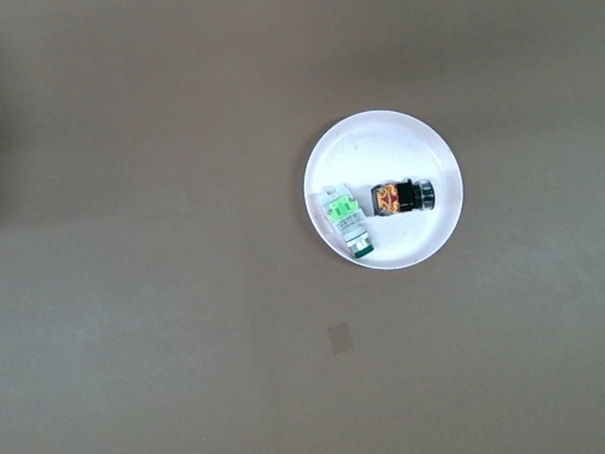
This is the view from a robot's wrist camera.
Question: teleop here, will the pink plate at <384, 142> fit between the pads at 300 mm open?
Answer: Yes

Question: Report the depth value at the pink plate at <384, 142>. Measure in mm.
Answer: 582

